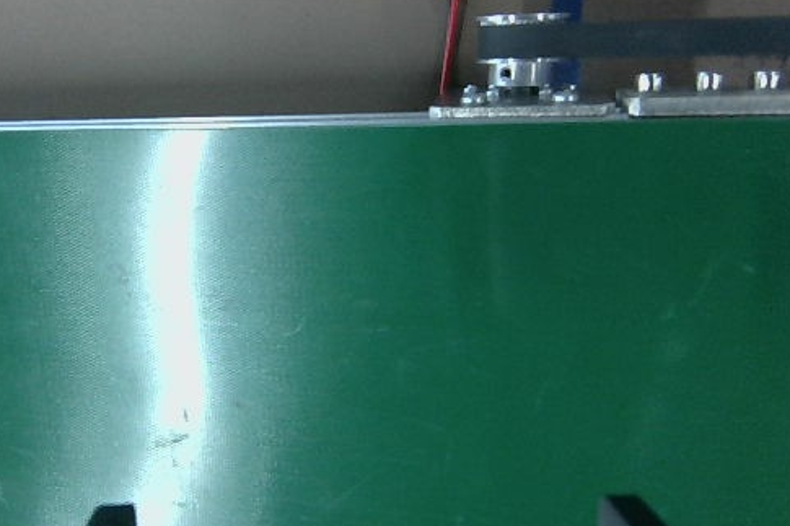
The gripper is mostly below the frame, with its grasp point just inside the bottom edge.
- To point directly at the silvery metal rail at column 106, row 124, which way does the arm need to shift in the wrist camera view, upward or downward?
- Up.
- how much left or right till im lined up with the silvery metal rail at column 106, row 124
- 7.4 cm to the left.
